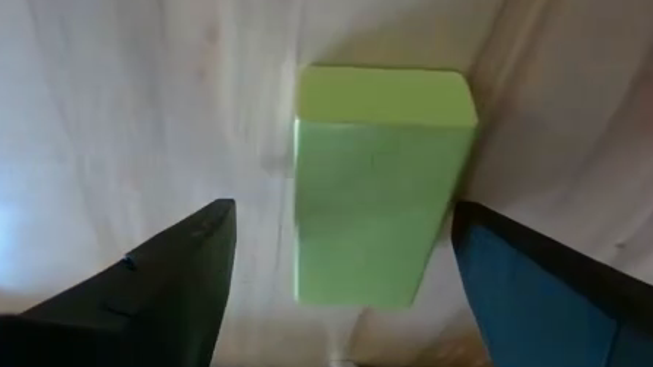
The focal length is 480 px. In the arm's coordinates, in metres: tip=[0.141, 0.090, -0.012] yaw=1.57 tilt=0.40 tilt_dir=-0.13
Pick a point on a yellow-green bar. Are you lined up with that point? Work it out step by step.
Yellow-green bar: at (379, 183)
Going straight down, the gripper lands at: (353, 224)
Offset right in the picture ~ 0.002 m
Offset up in the picture ~ 0.027 m
Picture right, in the arm's axes = (cos(yaw), sin(yaw)) = (cos(1.57), sin(1.57)) = (0.001, 1.000)
Picture up, in the arm's axes = (-sin(yaw), cos(yaw)) = (-1.000, 0.001)
Move = offset right * picture right + offset up * picture up = 0.002 * (0.001, 1.000) + 0.027 * (-1.000, 0.001) = (-0.027, 0.002) m
New position = tip + move = (0.141, 0.090) + (-0.027, 0.002) = (0.114, 0.092) m
Length of the move = sqrt((-0.027)**2 + 0.002**2) = 0.027 m
Lined up (within 0.02 m)? 0.027 >= 0.02, so no
